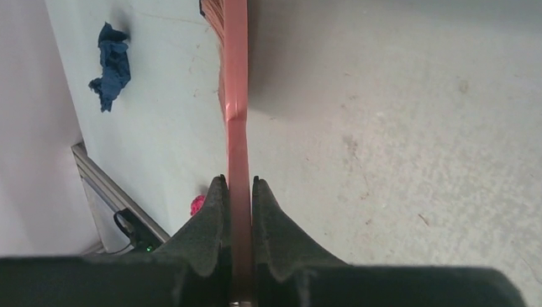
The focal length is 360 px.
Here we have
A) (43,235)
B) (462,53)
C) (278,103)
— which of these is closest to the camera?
(462,53)

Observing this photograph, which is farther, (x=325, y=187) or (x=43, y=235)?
(x=43, y=235)

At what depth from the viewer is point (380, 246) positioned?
234mm

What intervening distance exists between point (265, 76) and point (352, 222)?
0.11 metres

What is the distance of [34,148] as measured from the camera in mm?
632

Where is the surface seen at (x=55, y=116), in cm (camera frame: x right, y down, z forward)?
(-39.8, -6.8, 63.7)

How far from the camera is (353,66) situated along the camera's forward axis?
7.66 inches

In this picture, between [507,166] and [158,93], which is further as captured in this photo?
[158,93]

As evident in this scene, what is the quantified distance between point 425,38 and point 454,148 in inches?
2.10

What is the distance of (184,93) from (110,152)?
0.917ft

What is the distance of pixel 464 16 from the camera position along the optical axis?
150mm

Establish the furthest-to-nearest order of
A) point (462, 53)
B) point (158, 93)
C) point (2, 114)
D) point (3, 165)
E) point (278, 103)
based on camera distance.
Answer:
point (3, 165), point (2, 114), point (158, 93), point (278, 103), point (462, 53)

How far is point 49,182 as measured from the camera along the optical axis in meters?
0.69

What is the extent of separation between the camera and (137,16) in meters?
0.33

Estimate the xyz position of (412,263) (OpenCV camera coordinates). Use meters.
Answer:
(0.083, 0.065, 0.222)

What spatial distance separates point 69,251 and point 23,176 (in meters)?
0.24

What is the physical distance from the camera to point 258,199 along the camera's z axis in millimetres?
119

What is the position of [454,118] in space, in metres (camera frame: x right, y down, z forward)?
(0.083, -0.016, 0.170)

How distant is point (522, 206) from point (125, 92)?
1.261ft

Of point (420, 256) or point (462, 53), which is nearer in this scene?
point (462, 53)

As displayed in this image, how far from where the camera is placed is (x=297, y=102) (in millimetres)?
232

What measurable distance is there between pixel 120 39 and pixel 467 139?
1.013ft

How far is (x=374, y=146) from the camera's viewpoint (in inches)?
8.14
